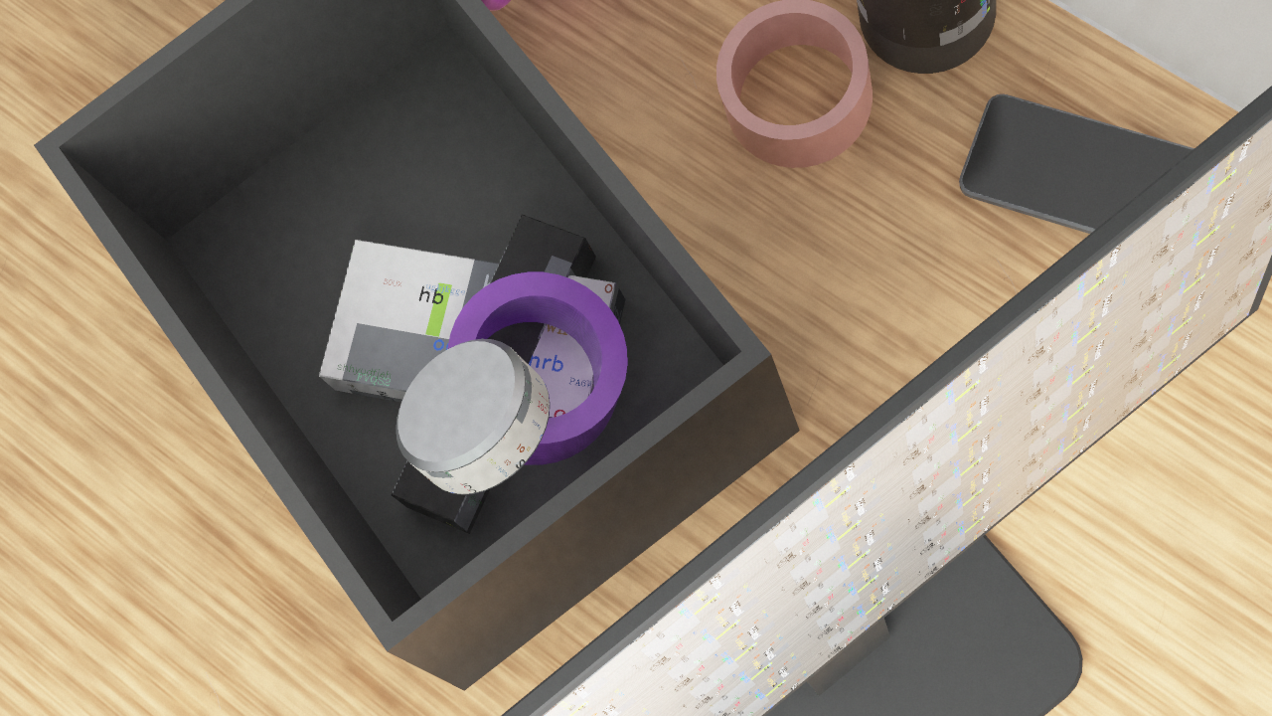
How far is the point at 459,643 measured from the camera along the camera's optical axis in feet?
3.874

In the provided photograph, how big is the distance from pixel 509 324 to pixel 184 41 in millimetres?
256

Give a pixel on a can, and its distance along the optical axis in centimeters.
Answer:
(473, 417), 113.7 centimeters

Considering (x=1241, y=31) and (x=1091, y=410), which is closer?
(x=1091, y=410)

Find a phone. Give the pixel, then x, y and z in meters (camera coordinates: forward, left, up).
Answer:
(1060,163), at (1.289, -0.264, 0.121)

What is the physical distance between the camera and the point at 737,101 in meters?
1.293

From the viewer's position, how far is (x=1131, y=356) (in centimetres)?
96.9

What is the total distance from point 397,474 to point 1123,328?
1.806 feet

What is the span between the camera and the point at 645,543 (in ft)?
4.135

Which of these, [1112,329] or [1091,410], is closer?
[1112,329]

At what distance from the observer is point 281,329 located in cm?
135.1

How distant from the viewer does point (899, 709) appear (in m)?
1.212

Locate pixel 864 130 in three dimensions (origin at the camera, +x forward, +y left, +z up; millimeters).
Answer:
(1325, -146, 145)

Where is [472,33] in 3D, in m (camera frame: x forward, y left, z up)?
(1.264, 0.100, 0.198)

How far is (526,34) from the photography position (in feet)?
4.540

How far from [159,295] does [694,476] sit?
12.79 inches

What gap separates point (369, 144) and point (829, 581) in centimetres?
58.2

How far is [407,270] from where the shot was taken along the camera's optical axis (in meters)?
1.308

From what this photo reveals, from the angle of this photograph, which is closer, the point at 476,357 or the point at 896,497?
the point at 896,497
